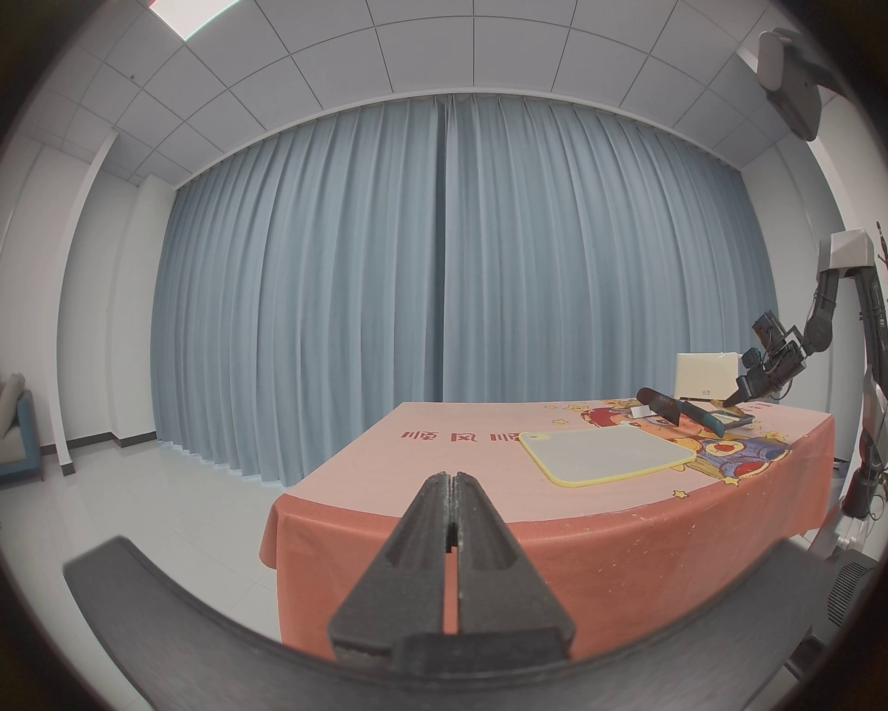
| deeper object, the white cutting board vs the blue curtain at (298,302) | the blue curtain |
